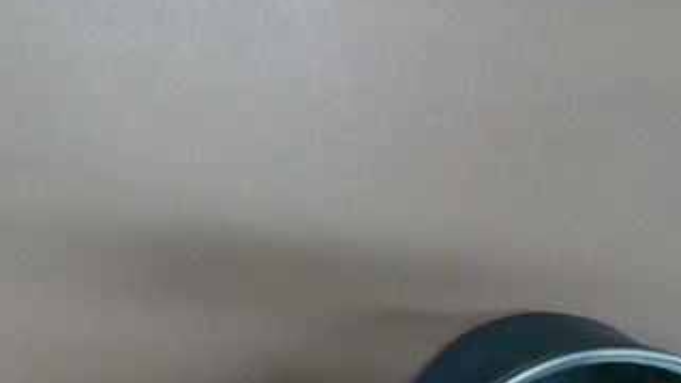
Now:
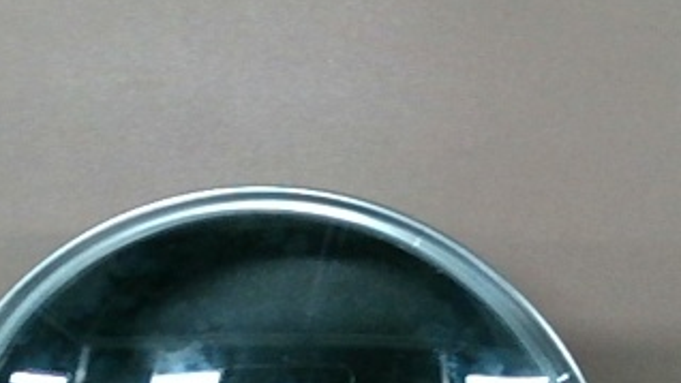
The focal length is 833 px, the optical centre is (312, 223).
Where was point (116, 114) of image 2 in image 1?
[473, 243]
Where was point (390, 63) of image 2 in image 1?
[654, 231]
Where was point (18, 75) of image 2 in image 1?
[411, 208]
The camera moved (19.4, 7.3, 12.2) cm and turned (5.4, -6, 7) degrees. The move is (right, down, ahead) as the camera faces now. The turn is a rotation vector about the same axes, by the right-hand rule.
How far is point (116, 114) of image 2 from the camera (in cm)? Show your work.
In image 1: (473, 243)
Lens distortion: small
With the camera's turn undone = (473, 243) rotated by (-5.4, 6, -7) degrees = (573, 297)
Shift in x = 573 - 116 = 457 px
Pixels from centre = 573 - 312 = 261 px
Depth = (focal length × move right - pixels from centre × move ahead) / shift = (833 × 19.4 - 261 × 12.2) / 457 = (16160.2 - 3184.2) / 457 = 12976 / 457 = 28.4 cm
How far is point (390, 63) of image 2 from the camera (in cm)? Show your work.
In image 1: (654, 231)
Lens distortion: small
With the camera's turn undone = (654, 231) rotated by (-5.4, 6, -7) degrees = (765, 262)
Shift in x = 765 - 390 = 375 px
Pixels from centre = 765 - 312 = 453 px
Depth = (focal length × move right - pixels from centre × move ahead) / shift = (833 × 19.4 - 453 × 12.2) / 375 = (16160.2 - 5526.6) / 375 = 10633.6 / 375 = 28.4 cm
